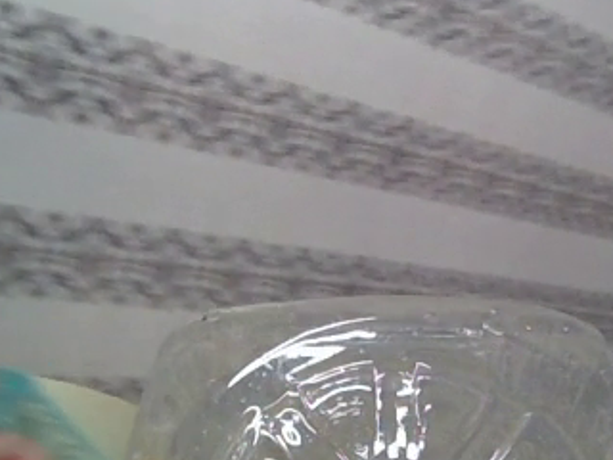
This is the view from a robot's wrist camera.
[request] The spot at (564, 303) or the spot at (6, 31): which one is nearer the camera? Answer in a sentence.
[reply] Between the spot at (564, 303) and the spot at (6, 31), the one closer to the camera is the spot at (6, 31).
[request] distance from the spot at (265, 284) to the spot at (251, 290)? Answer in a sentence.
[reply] distance from the spot at (265, 284) to the spot at (251, 290) is roughly 1.3 centimeters
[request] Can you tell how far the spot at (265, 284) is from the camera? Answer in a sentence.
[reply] Along the camera's viewing axis, the spot at (265, 284) is 66.6 centimeters out.
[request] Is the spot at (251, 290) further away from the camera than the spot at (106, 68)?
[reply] yes
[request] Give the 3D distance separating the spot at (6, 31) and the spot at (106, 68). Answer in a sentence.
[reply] Taking depth into account, the spot at (6, 31) and the spot at (106, 68) are 6.5 centimeters apart.
